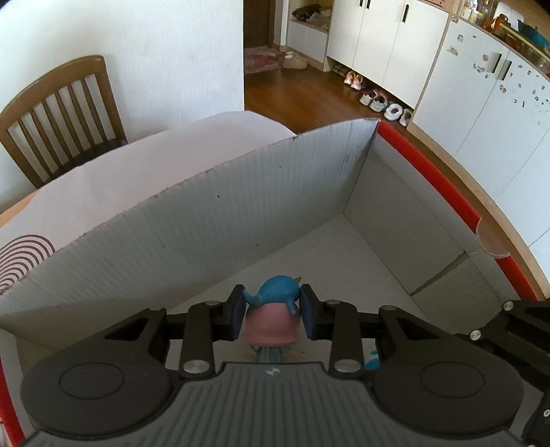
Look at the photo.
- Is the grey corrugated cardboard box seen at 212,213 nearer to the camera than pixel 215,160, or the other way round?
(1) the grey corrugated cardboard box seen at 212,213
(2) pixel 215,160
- 1
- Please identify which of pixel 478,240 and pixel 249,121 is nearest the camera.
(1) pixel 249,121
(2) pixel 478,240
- 2
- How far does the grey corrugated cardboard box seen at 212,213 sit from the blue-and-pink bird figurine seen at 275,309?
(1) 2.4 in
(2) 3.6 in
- 1
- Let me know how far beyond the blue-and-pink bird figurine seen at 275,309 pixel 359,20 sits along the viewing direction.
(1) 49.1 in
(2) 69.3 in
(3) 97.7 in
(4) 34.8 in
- 1
